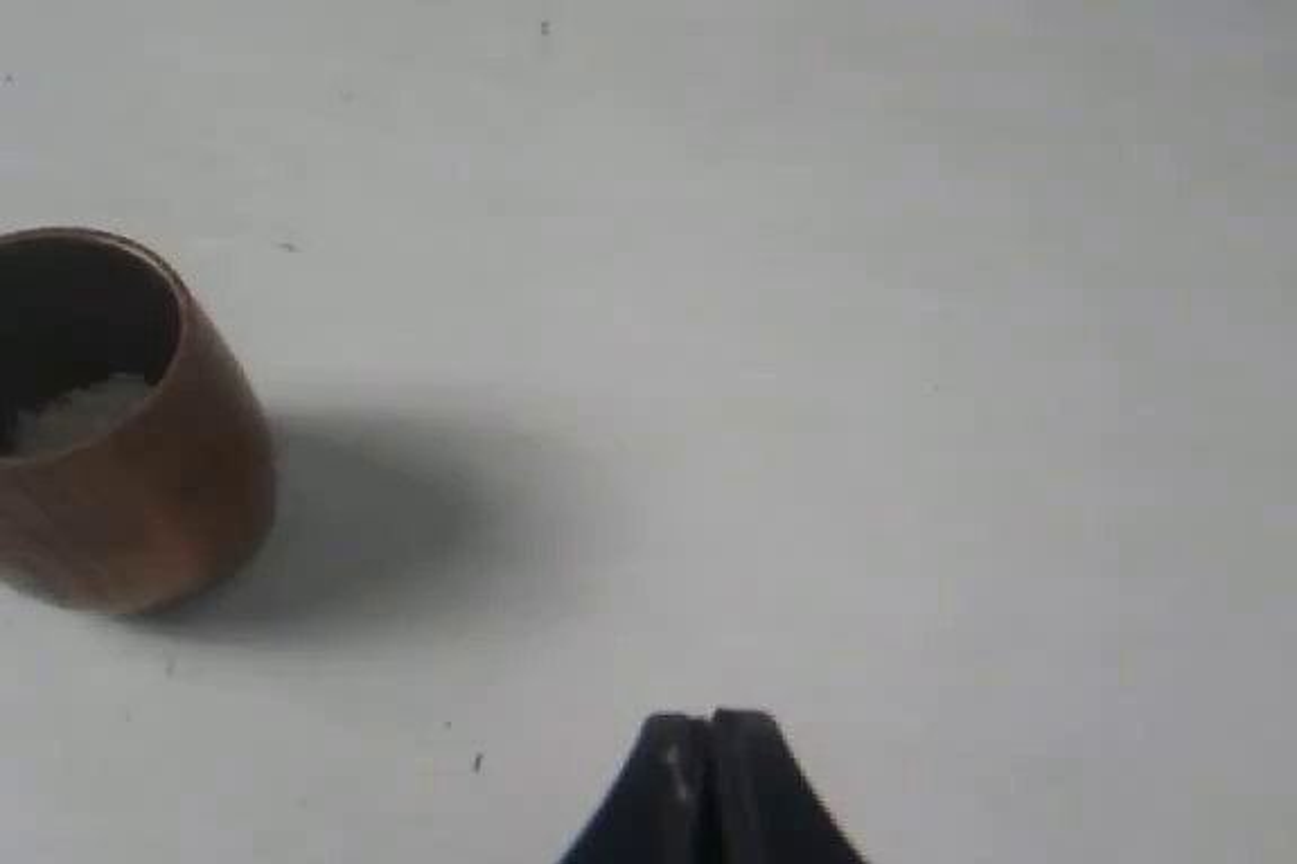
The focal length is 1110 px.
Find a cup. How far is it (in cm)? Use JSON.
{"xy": [159, 499], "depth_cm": 25.4}
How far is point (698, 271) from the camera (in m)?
0.38
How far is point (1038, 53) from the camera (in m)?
0.47
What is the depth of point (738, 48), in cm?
44.5
